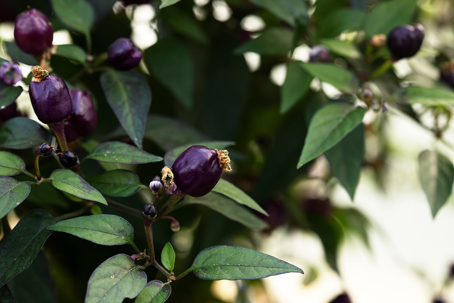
**depth check: the spot at x=361, y=72 vs the purple pepper @ x=199, y=169, which is farther**
The spot at x=361, y=72

**How far back from the lens is the small round black fruit @ x=405, y=41?**
About 346 mm

**Find the difference in distance from the camera, the spot at x=65, y=69 versus the spot at x=172, y=138.**
About 55 mm

**The purple pepper @ x=199, y=169 and the small round black fruit @ x=405, y=41: distance?**
About 142 mm

**Camera distance of the unripe pepper bud @ x=49, y=96?**
About 271 mm

